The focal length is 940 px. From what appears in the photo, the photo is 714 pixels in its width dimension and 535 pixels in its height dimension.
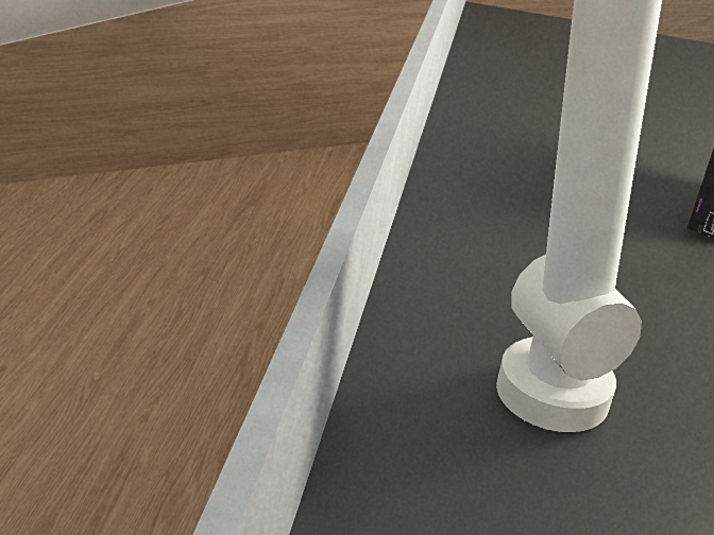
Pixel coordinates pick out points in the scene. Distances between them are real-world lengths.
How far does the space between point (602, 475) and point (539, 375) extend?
10.2cm

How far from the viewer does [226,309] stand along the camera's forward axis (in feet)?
8.447

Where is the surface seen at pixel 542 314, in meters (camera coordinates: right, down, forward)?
(0.158, 0.040, 0.801)

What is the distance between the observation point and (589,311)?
0.766 meters

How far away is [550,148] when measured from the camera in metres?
1.384

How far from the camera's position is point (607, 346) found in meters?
0.795

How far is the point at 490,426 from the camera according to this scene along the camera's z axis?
2.715 ft

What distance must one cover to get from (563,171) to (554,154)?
2.149 feet

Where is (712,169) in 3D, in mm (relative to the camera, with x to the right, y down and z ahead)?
(442, -122, 1157)

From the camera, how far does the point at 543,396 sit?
2.676ft

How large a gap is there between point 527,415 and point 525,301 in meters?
0.101

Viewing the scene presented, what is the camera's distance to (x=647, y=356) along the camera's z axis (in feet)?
3.105

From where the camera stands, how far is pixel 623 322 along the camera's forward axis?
0.786 metres

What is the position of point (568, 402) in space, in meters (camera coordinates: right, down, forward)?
(0.184, 0.118, 0.812)

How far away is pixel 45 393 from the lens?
2.208 metres

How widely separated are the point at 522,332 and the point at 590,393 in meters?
0.145
